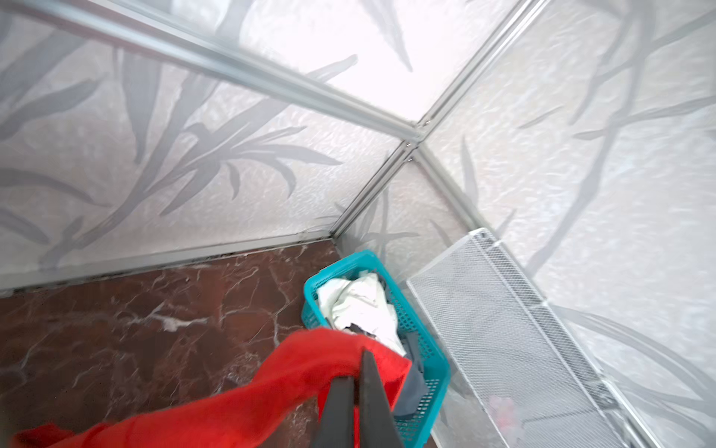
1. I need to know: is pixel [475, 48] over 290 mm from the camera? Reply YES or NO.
YES.
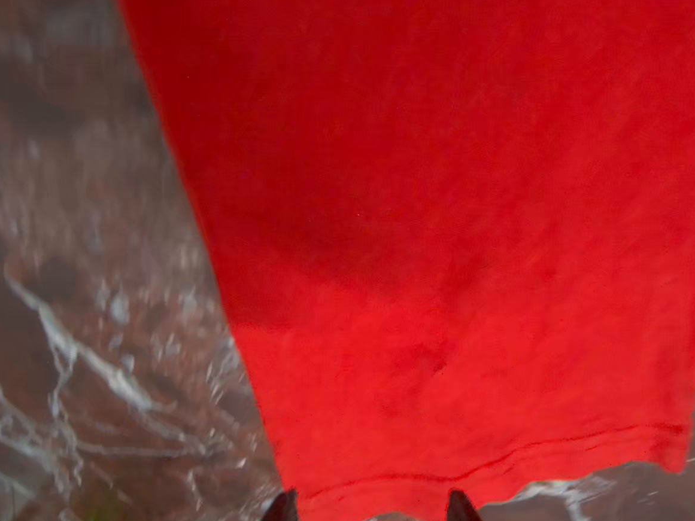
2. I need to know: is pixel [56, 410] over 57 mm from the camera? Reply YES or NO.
YES.
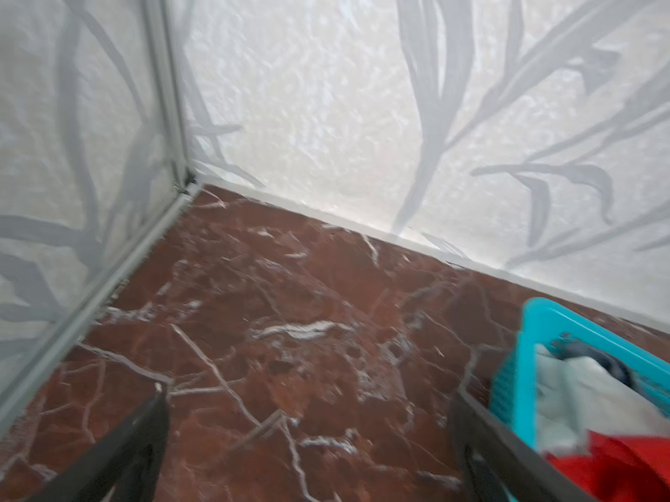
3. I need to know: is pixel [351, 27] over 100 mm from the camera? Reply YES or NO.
YES.
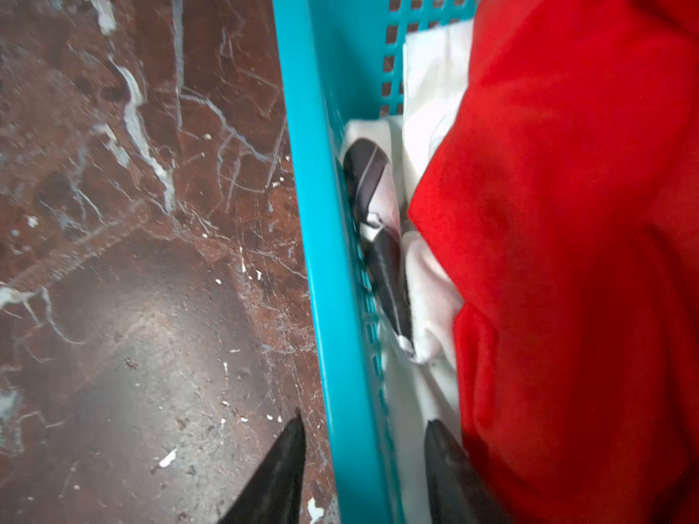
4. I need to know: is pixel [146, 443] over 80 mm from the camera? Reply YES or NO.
YES.
